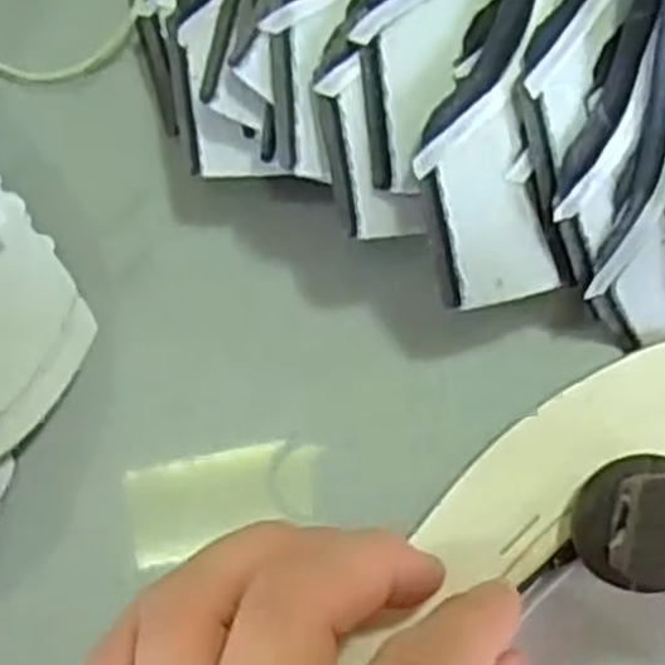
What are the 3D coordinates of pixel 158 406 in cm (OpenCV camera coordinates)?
(-4.2, 1.8, 23.8)

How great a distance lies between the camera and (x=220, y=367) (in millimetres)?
240

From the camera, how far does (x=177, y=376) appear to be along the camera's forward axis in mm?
239

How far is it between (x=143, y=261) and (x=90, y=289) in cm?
1.4

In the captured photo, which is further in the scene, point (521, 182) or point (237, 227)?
point (237, 227)

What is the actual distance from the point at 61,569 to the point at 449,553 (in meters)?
0.09

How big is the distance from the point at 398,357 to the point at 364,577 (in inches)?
2.42

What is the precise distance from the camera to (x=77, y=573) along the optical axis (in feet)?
0.76

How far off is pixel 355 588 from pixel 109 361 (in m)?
0.09

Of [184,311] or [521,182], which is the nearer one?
[521,182]

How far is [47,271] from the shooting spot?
0.23m

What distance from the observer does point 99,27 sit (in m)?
0.25

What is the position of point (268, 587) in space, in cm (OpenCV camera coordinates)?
(-1.2, 4.9, 18.6)

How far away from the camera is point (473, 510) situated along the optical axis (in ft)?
0.74

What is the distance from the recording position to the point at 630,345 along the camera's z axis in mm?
232

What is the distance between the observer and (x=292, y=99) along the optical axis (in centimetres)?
21.4

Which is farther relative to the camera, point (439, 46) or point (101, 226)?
point (101, 226)

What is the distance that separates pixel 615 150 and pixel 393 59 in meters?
0.05

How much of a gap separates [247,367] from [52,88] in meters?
0.08

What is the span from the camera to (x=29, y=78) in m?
0.25

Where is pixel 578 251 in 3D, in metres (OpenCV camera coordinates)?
(0.052, -0.017, 0.217)
